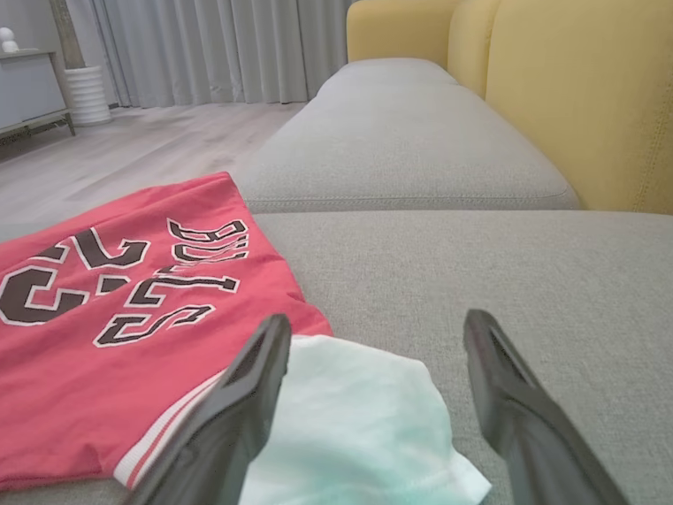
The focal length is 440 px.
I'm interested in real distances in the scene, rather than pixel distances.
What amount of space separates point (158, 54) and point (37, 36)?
90.8cm

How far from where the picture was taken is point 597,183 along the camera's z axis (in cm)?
61.1

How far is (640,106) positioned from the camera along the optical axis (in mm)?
527

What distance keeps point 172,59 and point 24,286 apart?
3.900 meters

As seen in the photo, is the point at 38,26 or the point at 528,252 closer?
the point at 528,252

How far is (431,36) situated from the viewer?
256.6cm

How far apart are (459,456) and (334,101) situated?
1.142 m

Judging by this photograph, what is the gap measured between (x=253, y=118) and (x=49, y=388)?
10.203 ft

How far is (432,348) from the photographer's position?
0.242 metres

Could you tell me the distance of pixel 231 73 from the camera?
3696 mm

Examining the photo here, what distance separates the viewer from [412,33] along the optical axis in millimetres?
2584

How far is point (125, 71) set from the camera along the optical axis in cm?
377.4

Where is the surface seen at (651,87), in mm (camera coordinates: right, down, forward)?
(382, -201, 510)

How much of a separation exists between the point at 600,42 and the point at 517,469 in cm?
74.7

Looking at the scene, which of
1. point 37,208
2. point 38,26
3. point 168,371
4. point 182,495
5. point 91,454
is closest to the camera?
point 182,495

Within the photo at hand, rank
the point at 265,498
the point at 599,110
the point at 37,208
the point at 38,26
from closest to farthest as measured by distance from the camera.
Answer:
the point at 265,498 < the point at 599,110 < the point at 37,208 < the point at 38,26

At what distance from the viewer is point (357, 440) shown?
16.8cm

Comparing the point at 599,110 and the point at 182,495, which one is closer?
the point at 182,495

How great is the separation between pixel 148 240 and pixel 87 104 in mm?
3311

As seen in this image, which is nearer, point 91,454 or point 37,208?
point 91,454

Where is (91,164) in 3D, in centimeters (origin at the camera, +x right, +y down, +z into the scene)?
(-118.2, -41.9, 223.4)

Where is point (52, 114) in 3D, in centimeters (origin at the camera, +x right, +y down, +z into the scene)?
(-167.0, -80.9, 274.3)

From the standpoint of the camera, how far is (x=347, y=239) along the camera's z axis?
0.379m
